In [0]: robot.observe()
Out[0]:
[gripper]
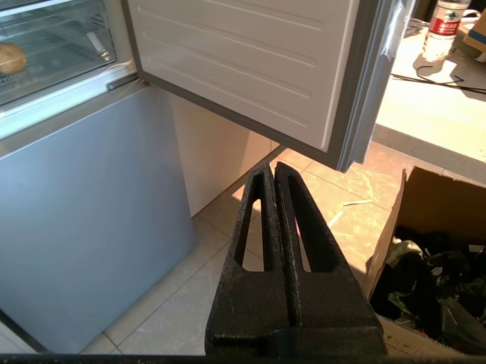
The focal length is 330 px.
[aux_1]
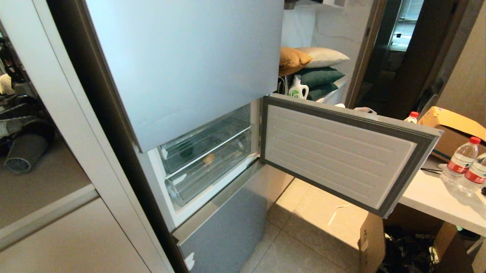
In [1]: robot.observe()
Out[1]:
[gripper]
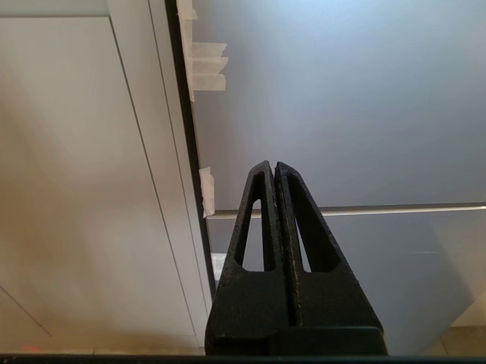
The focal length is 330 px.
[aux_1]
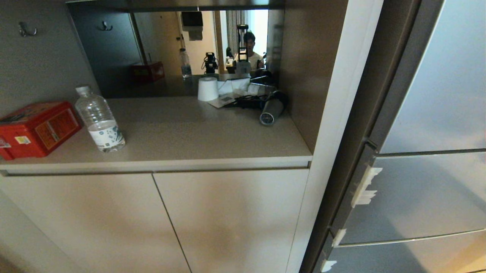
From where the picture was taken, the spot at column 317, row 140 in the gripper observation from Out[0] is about 55.4 cm away.
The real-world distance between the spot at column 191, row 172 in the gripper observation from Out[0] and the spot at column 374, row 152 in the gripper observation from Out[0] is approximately 119.7 cm.
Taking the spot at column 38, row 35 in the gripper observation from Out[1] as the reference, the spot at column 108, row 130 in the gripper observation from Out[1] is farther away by 9.9 cm.
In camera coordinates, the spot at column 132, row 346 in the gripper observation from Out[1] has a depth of 116.9 cm.
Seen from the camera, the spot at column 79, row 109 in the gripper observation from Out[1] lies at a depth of 48.5 cm.
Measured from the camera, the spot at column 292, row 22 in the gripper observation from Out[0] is 46.8 cm away.
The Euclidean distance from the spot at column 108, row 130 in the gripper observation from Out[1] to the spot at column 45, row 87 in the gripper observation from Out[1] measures 10.1 cm.
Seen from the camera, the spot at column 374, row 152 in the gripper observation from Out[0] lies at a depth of 192.1 cm.
